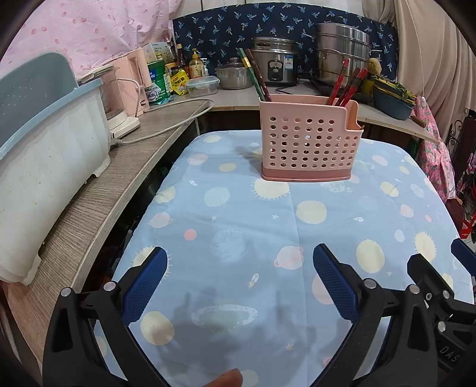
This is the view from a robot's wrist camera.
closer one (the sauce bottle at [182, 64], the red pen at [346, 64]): red pen
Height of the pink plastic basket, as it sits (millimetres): 142
